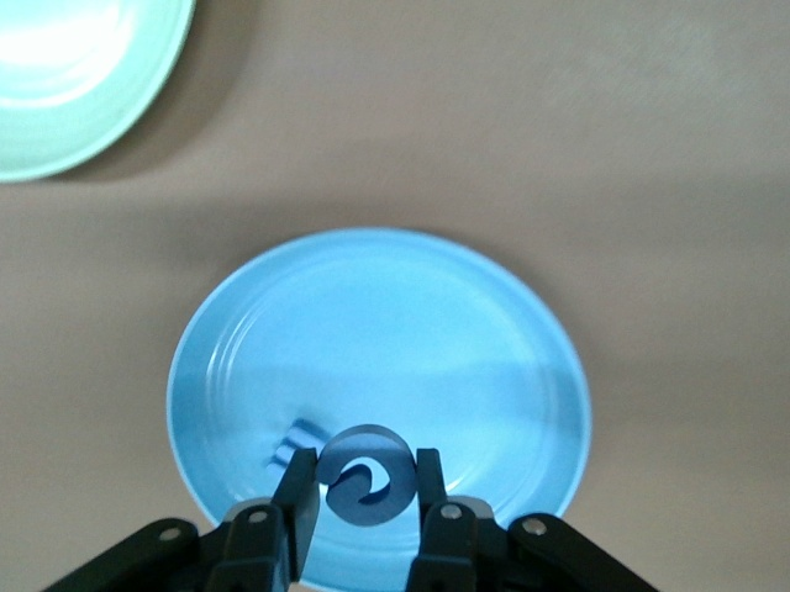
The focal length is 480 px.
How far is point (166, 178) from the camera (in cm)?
22.1
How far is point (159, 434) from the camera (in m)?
0.26
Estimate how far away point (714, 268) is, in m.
0.22
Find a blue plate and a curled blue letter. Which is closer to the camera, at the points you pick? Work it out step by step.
Blue plate: pixel (494, 358), depth ~ 22.9 cm
Curled blue letter: pixel (361, 477), depth ~ 14.6 cm
Comparison: 14.6 < 22.9
Closer to the camera: curled blue letter
